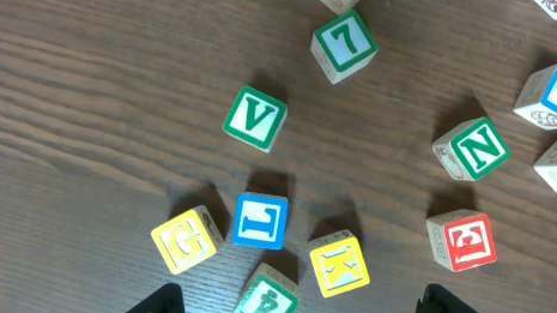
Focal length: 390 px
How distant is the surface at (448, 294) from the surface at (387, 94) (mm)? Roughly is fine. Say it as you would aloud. One hundred ninety-nine millimetres.
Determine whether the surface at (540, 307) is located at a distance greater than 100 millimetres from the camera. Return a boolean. True
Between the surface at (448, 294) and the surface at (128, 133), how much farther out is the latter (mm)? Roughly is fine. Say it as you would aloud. One hundred eighty-four millimetres.
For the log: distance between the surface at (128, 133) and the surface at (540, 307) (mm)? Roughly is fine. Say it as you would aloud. Three hundred seven millimetres.
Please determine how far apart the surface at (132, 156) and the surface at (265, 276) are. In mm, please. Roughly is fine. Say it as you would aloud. One hundred twenty millimetres.
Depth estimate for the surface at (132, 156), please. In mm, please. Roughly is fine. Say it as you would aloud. Two hundred sixty-six millimetres.
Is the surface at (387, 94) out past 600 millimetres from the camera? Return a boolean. False
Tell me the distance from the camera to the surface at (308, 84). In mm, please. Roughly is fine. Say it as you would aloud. Two hundred sixty-six millimetres.
